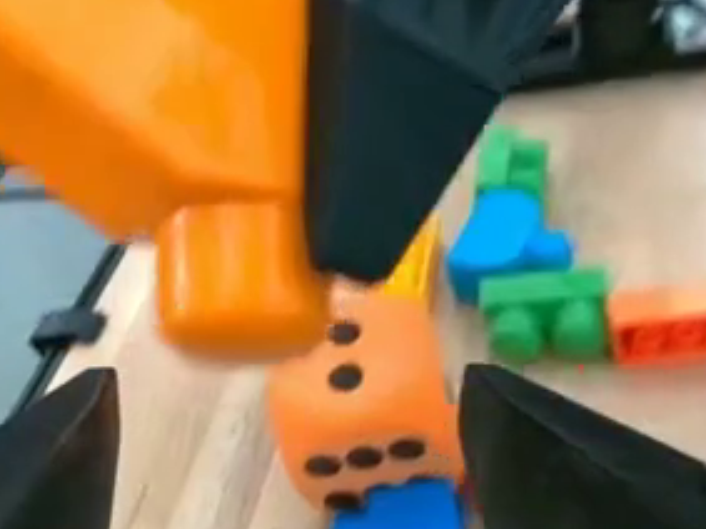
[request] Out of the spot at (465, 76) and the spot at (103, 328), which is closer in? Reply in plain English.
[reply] Comparing the spot at (465, 76) and the spot at (103, 328), the smaller distance from the camera belongs to the spot at (465, 76).
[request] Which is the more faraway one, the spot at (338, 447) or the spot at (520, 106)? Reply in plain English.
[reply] As for the spot at (338, 447) and the spot at (520, 106), the farther away is the spot at (520, 106).
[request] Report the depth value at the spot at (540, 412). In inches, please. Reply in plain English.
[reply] In this image, the depth of the spot at (540, 412) is roughly 3.6 inches.
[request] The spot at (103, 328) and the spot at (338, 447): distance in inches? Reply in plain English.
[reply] The vector from the spot at (103, 328) to the spot at (338, 447) has a length of 10.6 inches.
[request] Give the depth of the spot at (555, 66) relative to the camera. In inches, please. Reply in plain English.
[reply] Seen from the camera, the spot at (555, 66) lies at a depth of 24.3 inches.
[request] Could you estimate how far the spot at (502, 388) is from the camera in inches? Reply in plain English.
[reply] The scene depth at the spot at (502, 388) is 3.9 inches.
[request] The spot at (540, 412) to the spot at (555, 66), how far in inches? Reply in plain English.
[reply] From the spot at (540, 412) to the spot at (555, 66) it is 22.2 inches.
